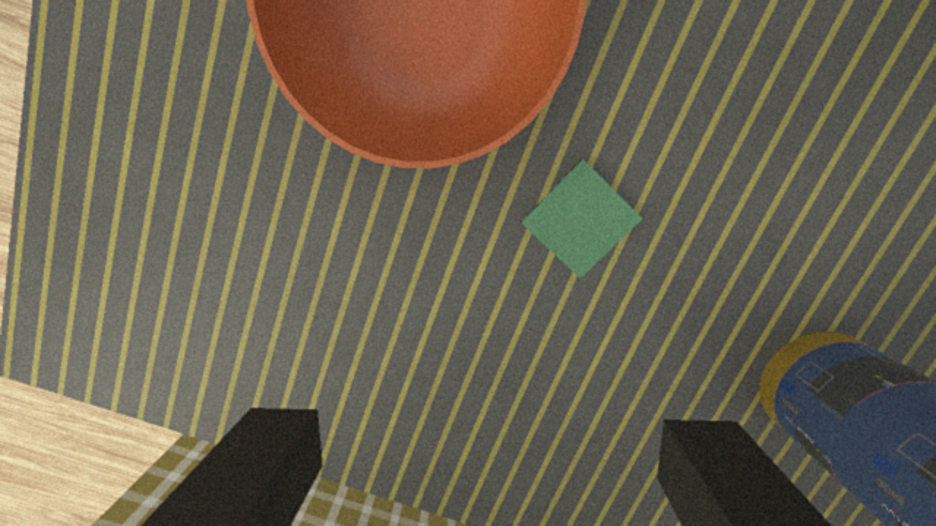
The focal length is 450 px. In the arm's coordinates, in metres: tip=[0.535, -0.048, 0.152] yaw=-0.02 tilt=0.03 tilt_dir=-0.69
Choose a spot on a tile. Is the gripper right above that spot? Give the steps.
Tile: pixel (581, 218)
Going straight down, the gripper lands at: (481, 235)
Offset right in the picture ≈ 0.057 m
Offset up in the picture ≈ 0.011 m
Picture right, in the arm's axes = (cos(yaw), sin(yaw)) = (cos(-0.02), sin(-0.02)) = (1.000, -0.020)
Picture up, in the arm's axes = (-sin(yaw), cos(yaw)) = (0.020, 1.000)
Move = offset right * picture right + offset up * picture up = 0.057 * (1.000, -0.020) + 0.011 * (0.020, 1.000) = (0.057, 0.010) m
New position = tip + move = (0.535, -0.048) + (0.057, 0.010) = (0.592, -0.038) m
Length of the move = sqrt(0.057^2 + 0.010^2) = 0.058 m
Lined up (within 0.02 m)? 0.058 >= 0.02, so no
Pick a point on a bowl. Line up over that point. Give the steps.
Bowl: pixel (417, 70)
Going straight down, the gripper lands at: (481, 235)
Offset right in the picture ≈ -0.034 m
Offset up in the picture ≈ 0.089 m
Picture right, in the arm's axes = (cos(yaw), sin(yaw)) = (cos(-0.02), sin(-0.02)) = (1.000, -0.020)
Picture up, in the arm's axes = (-sin(yaw), cos(yaw)) = (0.020, 1.000)
Move = offset right * picture right + offset up * picture up = -0.034 * (1.000, -0.020) + 0.089 * (0.020, 1.000) = (-0.032, 0.090) m
New position = tip + move = (0.535, -0.048) + (-0.032, 0.090) = (0.503, 0.042) m
Length of the move = sqrt((-0.032)^2 + 0.090^2) = 0.096 m
Lined up before moving (within 0.02 m)? 0.096 >= 0.02, so no
